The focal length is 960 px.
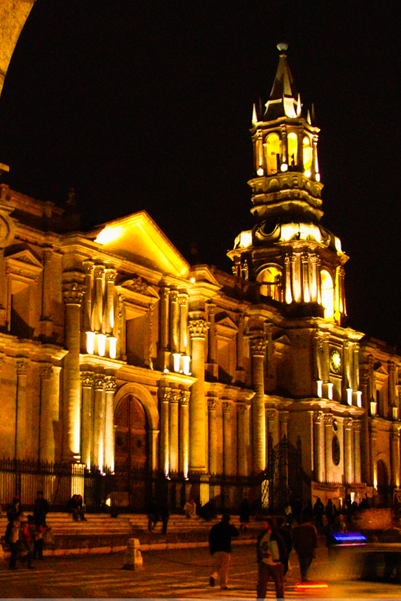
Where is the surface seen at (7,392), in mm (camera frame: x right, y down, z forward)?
(-6720, 3206, 33159)

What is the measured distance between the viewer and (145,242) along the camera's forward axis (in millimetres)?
40338

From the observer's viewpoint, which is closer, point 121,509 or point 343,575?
point 343,575

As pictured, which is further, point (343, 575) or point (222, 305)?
point (222, 305)

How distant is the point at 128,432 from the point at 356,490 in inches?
752

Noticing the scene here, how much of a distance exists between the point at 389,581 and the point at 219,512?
29904 millimetres

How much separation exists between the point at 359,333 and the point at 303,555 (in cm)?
3882

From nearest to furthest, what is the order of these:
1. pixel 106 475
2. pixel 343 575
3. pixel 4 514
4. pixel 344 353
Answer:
pixel 343 575
pixel 4 514
pixel 106 475
pixel 344 353

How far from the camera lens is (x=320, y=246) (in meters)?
53.8

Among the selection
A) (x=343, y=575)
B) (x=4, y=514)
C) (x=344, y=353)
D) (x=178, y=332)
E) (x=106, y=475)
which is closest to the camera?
(x=343, y=575)

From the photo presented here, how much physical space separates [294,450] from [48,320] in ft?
52.9

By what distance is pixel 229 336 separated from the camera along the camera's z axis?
46903mm

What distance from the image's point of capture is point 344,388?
178 feet

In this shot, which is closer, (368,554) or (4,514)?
(368,554)

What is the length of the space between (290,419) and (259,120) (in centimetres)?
1845

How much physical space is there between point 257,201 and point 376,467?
17642 millimetres

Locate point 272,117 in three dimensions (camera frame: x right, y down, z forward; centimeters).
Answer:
(427, -1090, 5752)

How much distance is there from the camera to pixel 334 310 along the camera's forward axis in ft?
183

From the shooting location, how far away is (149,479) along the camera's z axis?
116 feet

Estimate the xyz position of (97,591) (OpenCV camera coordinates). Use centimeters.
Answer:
(-178, 502, 1633)

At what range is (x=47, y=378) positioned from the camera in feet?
113

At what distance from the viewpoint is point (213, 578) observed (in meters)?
17.5

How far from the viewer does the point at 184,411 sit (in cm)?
4146
